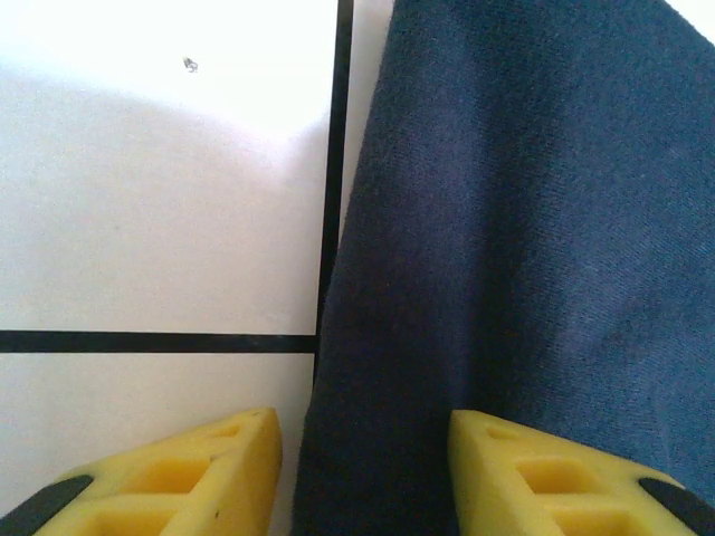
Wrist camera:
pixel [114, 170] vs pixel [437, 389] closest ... pixel [114, 170]
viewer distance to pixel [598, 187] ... 11 centimeters
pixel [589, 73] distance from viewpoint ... 11 centimeters
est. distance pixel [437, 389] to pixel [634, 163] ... 8 centimeters
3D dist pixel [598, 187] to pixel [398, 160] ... 6 centimeters
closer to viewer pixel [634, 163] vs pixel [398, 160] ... pixel [398, 160]
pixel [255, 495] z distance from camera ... 8 centimeters
